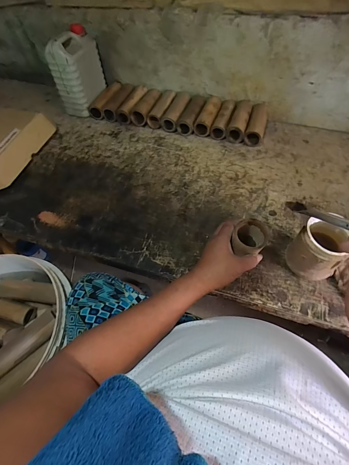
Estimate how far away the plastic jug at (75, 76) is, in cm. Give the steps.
Edges: (58, 35), (89, 115)
Actual span ≈ 29.7 cm
Apparent span = √((89 − 58)² + (115 − 35)²) = 86 px
Focal length ≈ 260 px
Depth = focal length × actual span ÷ apparent span = 260 × 29.7 ÷ 86 = 89.8 cm
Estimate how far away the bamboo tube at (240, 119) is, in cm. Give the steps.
Edges: (245, 100), (232, 142)
Actual span ≈ 14.8 cm
Apparent span = √((245 − 232)² + (142 − 100)²) = 44 px
Depth = focal length × actual span ÷ apparent span = 260 × 14.8 ÷ 44 = 87.5 cm
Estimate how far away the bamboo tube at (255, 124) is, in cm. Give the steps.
Edges: (263, 102), (250, 146)
Actual span ≈ 15.1 cm
Apparent span = √((263 − 250)² + (146 − 102)²) = 46 px
Depth = focal length × actual span ÷ apparent span = 260 × 15.1 ÷ 46 = 85.3 cm
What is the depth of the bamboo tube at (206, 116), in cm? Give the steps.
Edges: (216, 96), (199, 136)
Actual span ≈ 14.8 cm
Apparent span = √((216 − 199)² + (136 − 96)²) = 43 px
Depth = focal length × actual span ÷ apparent span = 260 × 14.8 ÷ 43 = 89.5 cm
